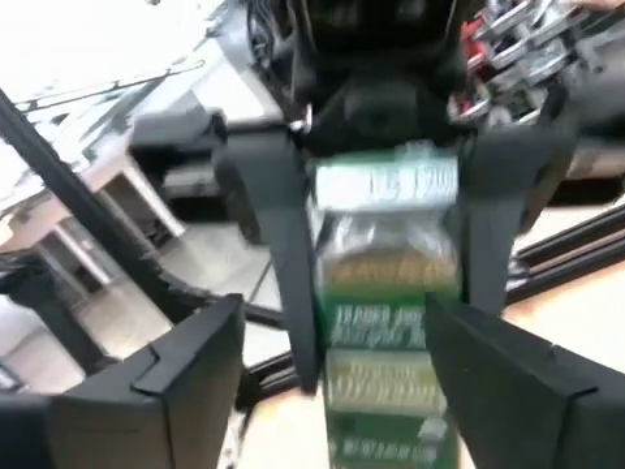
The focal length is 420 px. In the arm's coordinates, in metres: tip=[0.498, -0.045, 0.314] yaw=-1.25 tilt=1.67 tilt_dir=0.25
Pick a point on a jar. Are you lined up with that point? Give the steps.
Jar: pixel (382, 293)
Where the gripper would land if lowered straight down: below the image
Gap right in the image ≈ 0.012 m
Gap up in the image ≈ 0.011 m
Image right, in the arm's axes = (cos(yaw), sin(yaw)) = (cos(-1.25), sin(-1.25)) = (0.315, -0.949)
Image up, in the arm's axes = (-sin(yaw), cos(yaw)) = (0.949, 0.315)
Move = gap right × image right + gap up × image up = 0.012 × (0.315, -0.949) + 0.011 × (0.949, 0.315) = (0.014, -0.008) m
Target = tip + move = (0.498, -0.045) + (0.014, -0.008) = (0.512, -0.053) m
Distance to move = √(0.014² + (-0.008)²) = 0.016 m
Lined up (within 0.02 m)? 0.016 < 0.02, so yes
